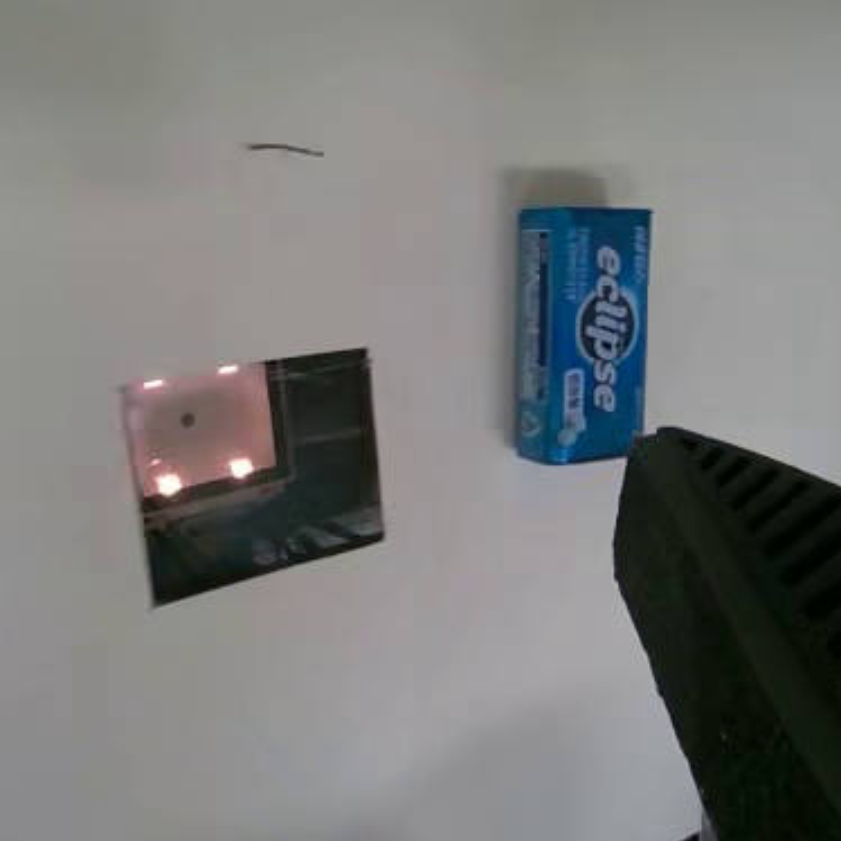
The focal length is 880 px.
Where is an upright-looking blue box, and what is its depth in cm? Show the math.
Pixel: (581, 302)
Edges: (576, 461), (585, 209)
Apparent size = sqrt((585 - 576)^2 + (461 - 209)^2) = 252 px
True size ≈ 7.5 cm
Depth = focal length * true size / apparent size = 880 * 7.5 / 252 = 26.2 cm
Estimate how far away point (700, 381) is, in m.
0.312
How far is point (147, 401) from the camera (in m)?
0.224
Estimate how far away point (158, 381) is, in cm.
22.4
